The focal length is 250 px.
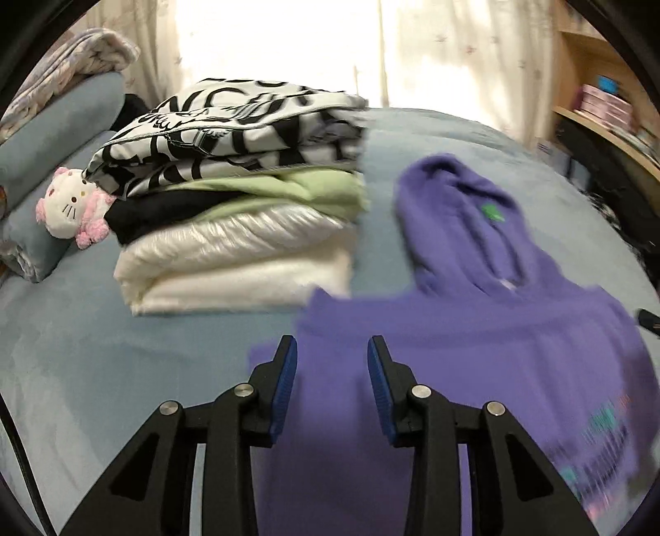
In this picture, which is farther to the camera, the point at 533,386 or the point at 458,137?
the point at 458,137

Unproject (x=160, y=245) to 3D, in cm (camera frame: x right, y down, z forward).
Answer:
(-16.4, -3.4, 20.7)

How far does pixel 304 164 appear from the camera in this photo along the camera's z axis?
20.1 cm

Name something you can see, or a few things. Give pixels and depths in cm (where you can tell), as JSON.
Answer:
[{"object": "grey-blue bed cover", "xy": [103, 363]}, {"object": "purple hoodie", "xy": [487, 355], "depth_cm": 14.7}, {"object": "curtain", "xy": [289, 54]}, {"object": "wooden shelf", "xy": [610, 135]}]

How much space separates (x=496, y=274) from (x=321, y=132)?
251 millimetres

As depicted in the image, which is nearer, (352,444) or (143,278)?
(352,444)

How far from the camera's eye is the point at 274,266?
9.45 inches

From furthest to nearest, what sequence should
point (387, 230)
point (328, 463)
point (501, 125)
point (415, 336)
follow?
point (501, 125), point (387, 230), point (415, 336), point (328, 463)

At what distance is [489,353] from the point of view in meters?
0.15

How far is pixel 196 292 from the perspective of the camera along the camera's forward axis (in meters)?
0.24

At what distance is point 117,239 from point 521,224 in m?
0.53

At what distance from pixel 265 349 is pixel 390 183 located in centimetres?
35.9

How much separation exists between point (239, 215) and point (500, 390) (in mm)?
245

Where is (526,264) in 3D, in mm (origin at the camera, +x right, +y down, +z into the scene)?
(264, -21, 262)

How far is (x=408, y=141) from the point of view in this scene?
58.0 centimetres

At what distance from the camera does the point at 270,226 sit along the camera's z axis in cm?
21.1

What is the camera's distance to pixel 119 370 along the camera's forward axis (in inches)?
7.71

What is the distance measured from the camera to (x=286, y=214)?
20.7 cm
